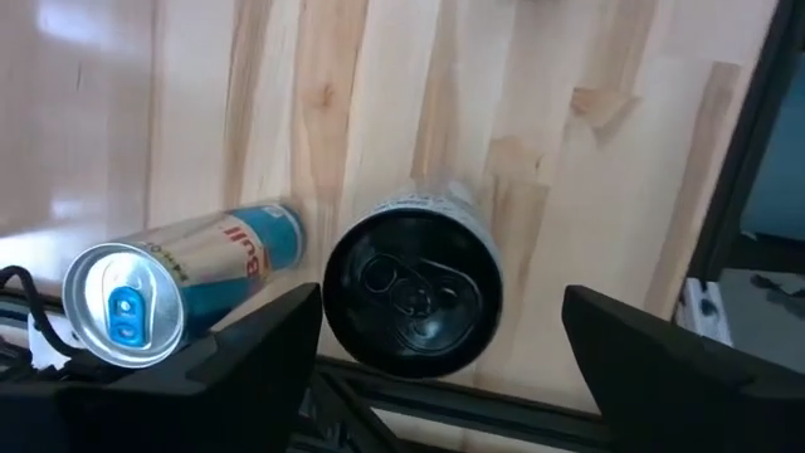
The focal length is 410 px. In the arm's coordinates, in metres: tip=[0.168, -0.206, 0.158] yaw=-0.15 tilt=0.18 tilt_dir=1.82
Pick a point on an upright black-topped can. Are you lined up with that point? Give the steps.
Upright black-topped can: pixel (414, 298)
Where the gripper would land: (443, 291)
Offset right in the image ~ -0.008 m
Offset up in the image ~ -0.002 m
Image right, in the arm's axes = (cos(yaw), sin(yaw)) = (cos(-0.15), sin(-0.15)) = (0.989, -0.149)
Image up, in the arm's axes = (-sin(yaw), cos(yaw)) = (0.149, 0.989)
Move = offset right * image right + offset up * image up = -0.008 * (0.989, -0.149) + (-0.002) * (0.149, 0.989) = (-0.008, -0.001) m
Goal = tip + move = (0.168, -0.206) + (-0.008, -0.001) = (0.160, -0.207) m
Distance to move = sqrt((-0.008)**2 + (-0.001)**2) = 0.008 m
Lined up (within 0.02 m)? 0.008 < 0.02, so yes
